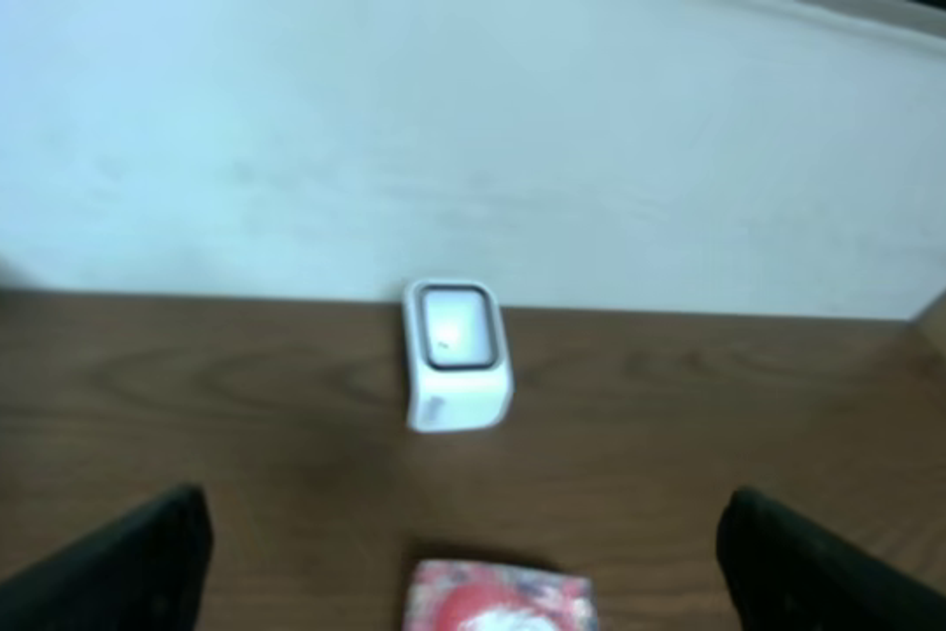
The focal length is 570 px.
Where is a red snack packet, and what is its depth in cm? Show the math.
Position in the image: (470, 596)
Edges: (410, 595), (589, 595)
Apparent size = 589 − 410 = 179 px
Real size ≈ 12.3 cm
Depth = focal length × real size / apparent size = 570 × 12.3 / 179 = 39.2 cm
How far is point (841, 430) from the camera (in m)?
0.670
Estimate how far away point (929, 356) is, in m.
0.836
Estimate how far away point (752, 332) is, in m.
0.761
